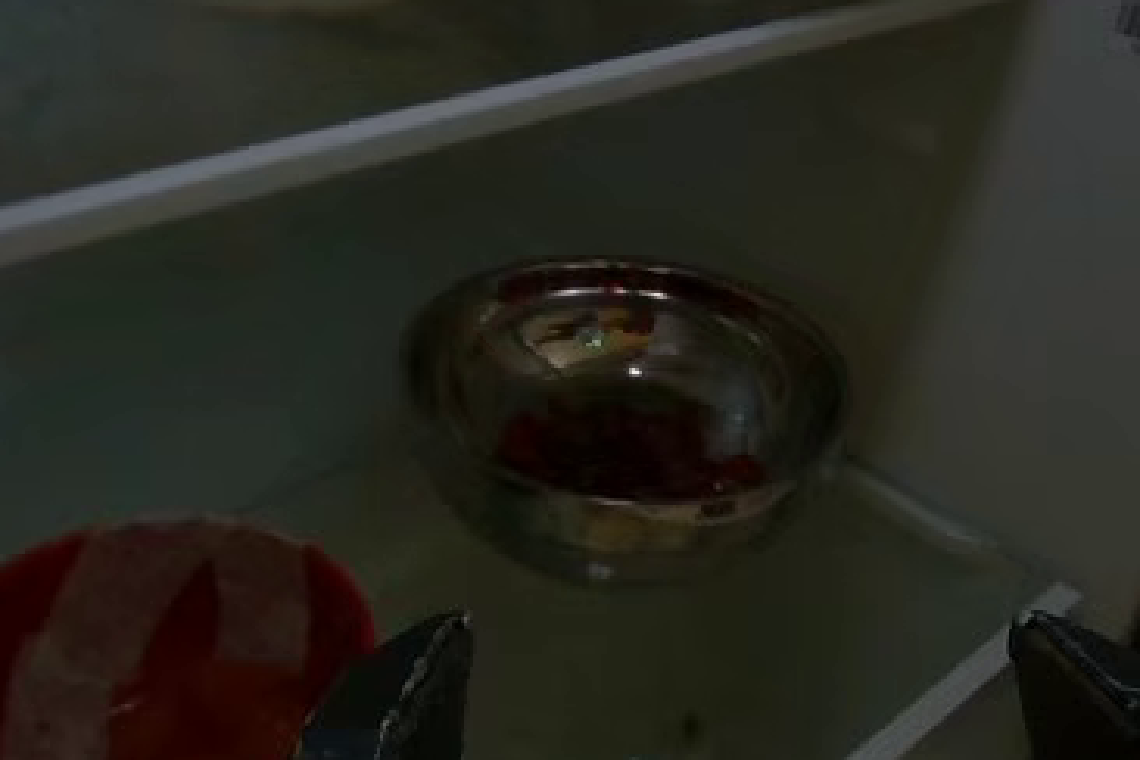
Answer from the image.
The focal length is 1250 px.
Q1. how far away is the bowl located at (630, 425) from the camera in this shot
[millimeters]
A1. 534 millimeters

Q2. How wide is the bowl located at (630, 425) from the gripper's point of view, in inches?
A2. 6.9 inches

